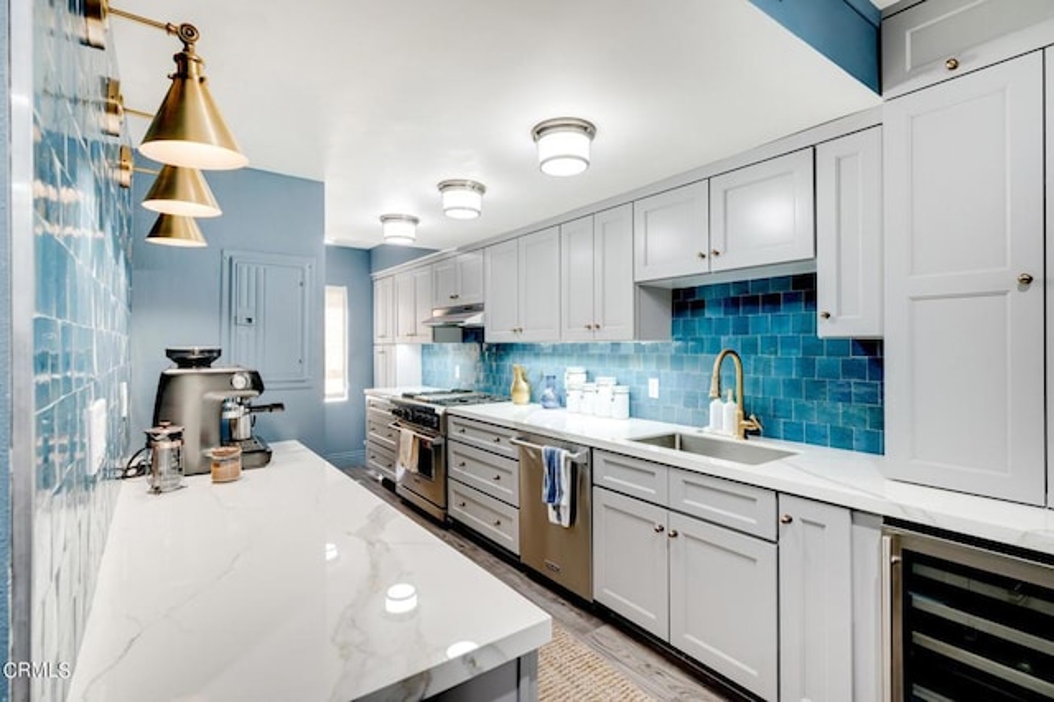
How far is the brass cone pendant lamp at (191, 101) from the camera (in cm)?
95.3
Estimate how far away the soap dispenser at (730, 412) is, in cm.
267.0
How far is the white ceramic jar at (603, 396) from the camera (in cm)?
338.2
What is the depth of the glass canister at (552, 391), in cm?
389.8
